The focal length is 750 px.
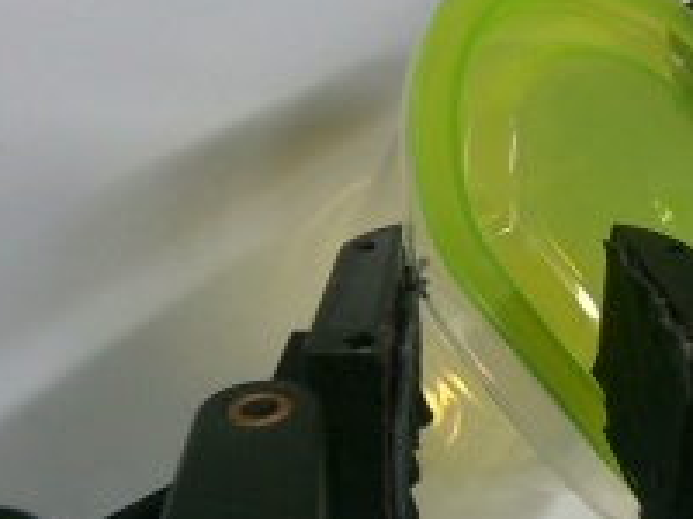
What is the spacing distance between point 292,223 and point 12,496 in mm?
76

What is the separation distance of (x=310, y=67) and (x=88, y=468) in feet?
0.365

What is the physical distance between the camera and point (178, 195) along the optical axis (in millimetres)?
163

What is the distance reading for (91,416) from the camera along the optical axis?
0.443 ft

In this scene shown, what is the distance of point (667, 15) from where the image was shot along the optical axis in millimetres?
147

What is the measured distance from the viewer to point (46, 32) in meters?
0.169

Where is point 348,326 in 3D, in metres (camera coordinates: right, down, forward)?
(0.000, 0.007, 0.079)

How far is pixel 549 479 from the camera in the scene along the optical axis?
16.4cm

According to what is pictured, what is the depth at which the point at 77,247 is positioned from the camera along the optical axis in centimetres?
14.9

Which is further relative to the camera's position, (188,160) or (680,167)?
(188,160)

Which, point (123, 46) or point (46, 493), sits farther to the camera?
point (123, 46)

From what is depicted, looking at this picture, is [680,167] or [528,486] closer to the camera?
[680,167]

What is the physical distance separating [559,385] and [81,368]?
0.283 feet

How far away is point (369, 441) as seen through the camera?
0.250ft

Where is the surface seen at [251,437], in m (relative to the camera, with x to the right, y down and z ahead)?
(-0.008, 0.016, 0.067)

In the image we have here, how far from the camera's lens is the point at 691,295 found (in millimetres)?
77

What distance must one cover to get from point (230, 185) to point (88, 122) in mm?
31
